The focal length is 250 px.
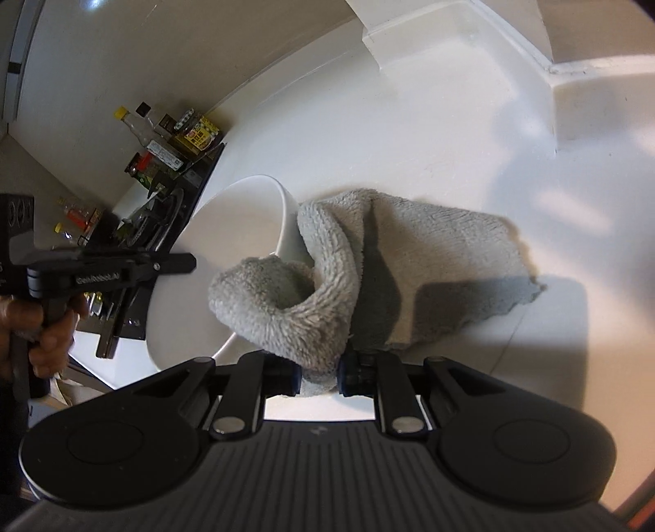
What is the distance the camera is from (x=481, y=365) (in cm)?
14.5

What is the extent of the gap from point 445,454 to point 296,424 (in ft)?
0.122

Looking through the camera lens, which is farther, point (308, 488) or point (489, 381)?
point (489, 381)

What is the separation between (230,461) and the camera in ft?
0.141

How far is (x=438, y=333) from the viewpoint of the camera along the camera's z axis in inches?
6.56

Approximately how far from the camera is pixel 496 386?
0.066m

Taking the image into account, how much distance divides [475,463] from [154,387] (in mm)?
93

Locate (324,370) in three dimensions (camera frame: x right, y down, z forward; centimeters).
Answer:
(0.0, 4.4, 10.4)

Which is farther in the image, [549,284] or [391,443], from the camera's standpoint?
[549,284]

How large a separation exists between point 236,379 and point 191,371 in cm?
1.7

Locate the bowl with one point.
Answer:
(229, 254)

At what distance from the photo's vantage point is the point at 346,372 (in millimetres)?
97

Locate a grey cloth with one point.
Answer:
(409, 262)

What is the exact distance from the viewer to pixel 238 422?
0.056 metres

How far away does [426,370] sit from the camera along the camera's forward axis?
8.5 centimetres

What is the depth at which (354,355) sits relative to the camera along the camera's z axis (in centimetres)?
10.4

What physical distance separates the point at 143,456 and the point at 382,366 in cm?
8.1

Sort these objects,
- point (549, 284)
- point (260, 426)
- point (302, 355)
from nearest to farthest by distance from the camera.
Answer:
point (260, 426), point (302, 355), point (549, 284)

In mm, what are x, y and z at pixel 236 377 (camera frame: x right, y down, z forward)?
(-29, 37, 79)
